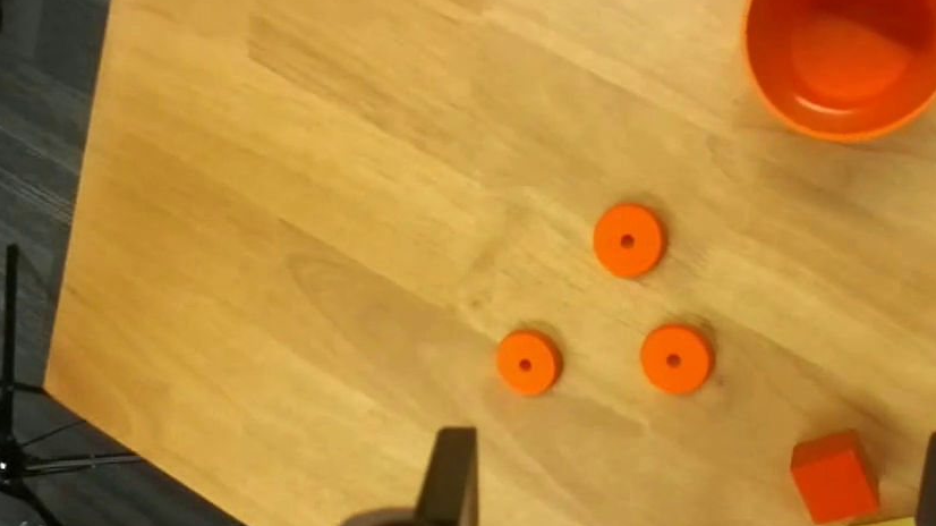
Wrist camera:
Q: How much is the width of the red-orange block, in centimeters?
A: Best guess: 3.3 centimeters.
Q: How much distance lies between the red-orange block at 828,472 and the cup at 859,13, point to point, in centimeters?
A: I get 20.6 centimeters.
